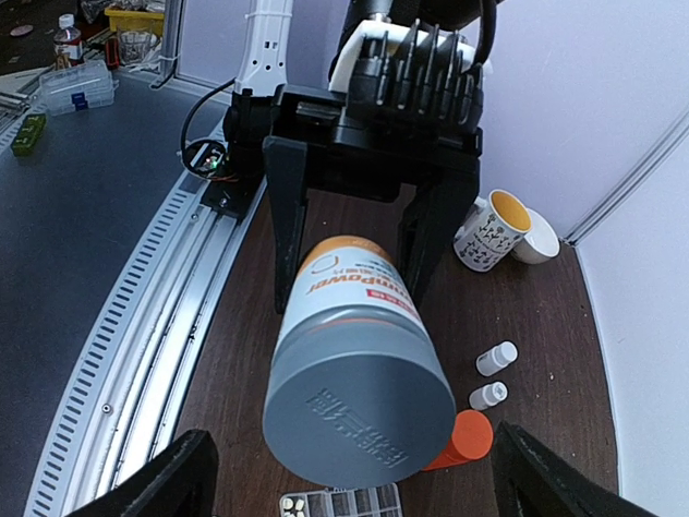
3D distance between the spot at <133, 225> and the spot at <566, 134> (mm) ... 790
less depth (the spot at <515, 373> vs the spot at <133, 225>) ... spot at <133, 225>
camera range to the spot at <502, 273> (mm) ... 629
